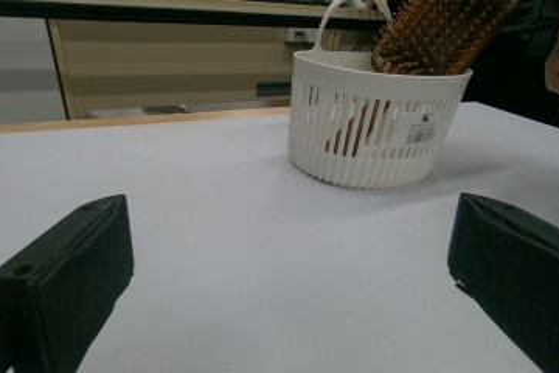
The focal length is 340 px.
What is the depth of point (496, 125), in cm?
49.9
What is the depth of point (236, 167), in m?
0.326
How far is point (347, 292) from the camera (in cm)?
19.4
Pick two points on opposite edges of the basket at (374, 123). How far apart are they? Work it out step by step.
True size ≈ 14.8 cm
Edges: (293, 69), (438, 149)
Size in pixels = √((438 - 293)² + (149 - 69)²) = 166 px
